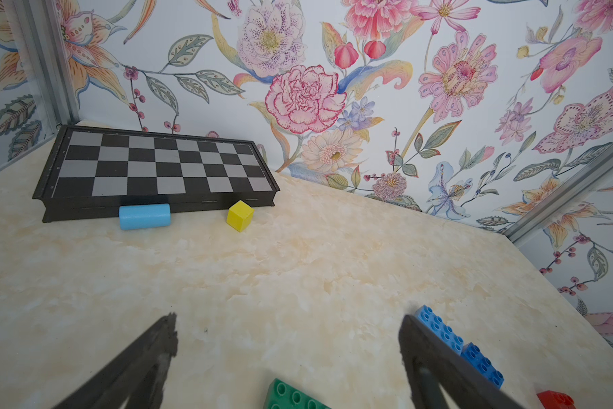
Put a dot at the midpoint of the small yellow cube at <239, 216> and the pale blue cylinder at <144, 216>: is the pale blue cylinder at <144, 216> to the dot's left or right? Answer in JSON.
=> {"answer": "left"}
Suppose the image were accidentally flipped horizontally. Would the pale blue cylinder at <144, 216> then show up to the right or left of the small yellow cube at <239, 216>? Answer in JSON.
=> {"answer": "right"}
